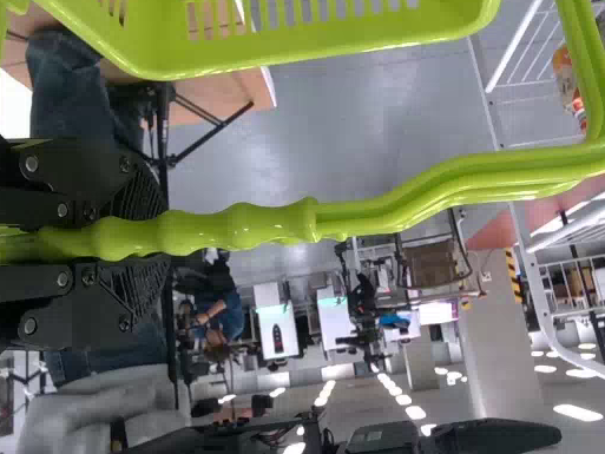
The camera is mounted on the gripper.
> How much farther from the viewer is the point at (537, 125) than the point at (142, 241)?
92.3 inches
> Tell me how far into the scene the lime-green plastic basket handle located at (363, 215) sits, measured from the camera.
5.9 inches
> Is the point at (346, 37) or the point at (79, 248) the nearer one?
The point at (79, 248)
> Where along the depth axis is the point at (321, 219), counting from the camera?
6.0 inches
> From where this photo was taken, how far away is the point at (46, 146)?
6.0 inches
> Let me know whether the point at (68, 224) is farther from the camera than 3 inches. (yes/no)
Yes
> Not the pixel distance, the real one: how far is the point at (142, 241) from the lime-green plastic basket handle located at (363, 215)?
2.9 inches
